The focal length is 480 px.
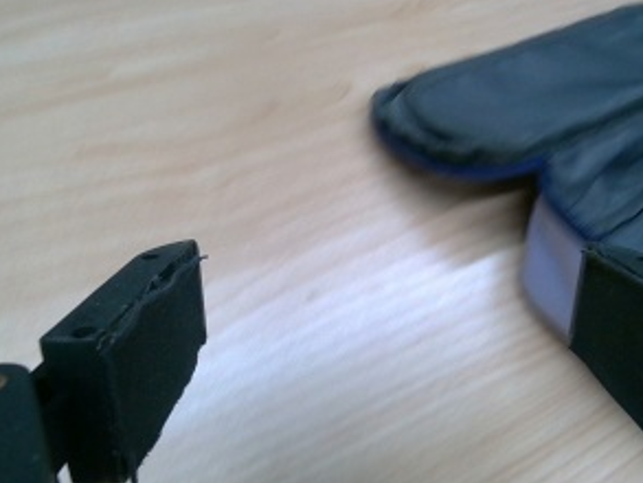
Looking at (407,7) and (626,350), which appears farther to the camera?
(407,7)

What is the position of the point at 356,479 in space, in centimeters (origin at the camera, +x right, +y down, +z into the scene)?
(1.1, 7.5, 14.9)

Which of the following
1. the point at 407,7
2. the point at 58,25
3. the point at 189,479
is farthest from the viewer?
the point at 407,7

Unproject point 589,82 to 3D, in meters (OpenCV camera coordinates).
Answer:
(0.131, -0.078, 0.226)

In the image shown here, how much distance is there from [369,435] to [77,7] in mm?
307

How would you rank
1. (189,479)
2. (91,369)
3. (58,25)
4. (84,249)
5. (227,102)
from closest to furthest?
(91,369) < (189,479) < (84,249) < (227,102) < (58,25)

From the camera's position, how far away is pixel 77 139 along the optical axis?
23.3cm

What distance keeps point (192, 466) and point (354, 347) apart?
0.216 ft

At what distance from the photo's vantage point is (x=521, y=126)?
201 millimetres

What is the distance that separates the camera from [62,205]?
209 millimetres

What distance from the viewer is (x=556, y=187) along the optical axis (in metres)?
0.186

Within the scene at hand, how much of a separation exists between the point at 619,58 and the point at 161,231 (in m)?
0.244

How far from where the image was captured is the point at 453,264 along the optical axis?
19.6 cm

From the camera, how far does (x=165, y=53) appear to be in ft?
0.905

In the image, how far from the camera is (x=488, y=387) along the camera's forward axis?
0.546 feet

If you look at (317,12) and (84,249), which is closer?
(84,249)

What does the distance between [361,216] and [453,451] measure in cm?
10.1

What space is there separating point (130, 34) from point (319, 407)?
0.811ft

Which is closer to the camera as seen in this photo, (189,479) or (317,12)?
(189,479)

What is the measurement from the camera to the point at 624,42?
0.252 m

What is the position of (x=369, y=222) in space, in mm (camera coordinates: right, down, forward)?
(21, -8, 208)

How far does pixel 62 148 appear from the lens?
0.753 feet
